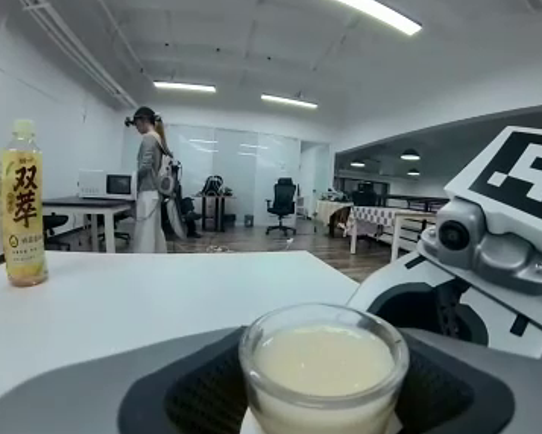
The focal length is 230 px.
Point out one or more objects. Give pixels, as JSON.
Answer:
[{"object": "cup", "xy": [322, 407]}]

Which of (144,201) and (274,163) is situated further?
(274,163)

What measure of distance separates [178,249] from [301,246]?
1960 millimetres

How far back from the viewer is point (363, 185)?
3825 millimetres

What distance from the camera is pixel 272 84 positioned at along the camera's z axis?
5385mm

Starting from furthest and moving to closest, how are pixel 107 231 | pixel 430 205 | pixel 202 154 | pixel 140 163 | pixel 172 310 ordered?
1. pixel 202 154
2. pixel 430 205
3. pixel 140 163
4. pixel 107 231
5. pixel 172 310

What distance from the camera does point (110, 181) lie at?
1949 mm

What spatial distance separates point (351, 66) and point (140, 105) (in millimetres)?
4985

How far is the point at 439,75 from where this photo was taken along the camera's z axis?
273.8 centimetres

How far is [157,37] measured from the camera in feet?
12.260

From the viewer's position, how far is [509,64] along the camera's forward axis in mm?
1598

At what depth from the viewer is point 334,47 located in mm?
3595

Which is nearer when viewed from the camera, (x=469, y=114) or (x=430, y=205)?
(x=469, y=114)

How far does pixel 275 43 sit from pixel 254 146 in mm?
2459

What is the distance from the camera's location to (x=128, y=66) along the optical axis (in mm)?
4352

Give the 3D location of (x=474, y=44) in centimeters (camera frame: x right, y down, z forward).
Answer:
(275.4, -257.2, 201.8)

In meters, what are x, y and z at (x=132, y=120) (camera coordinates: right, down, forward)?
(-1.380, -0.930, 2.090)

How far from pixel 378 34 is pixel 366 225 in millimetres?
3351
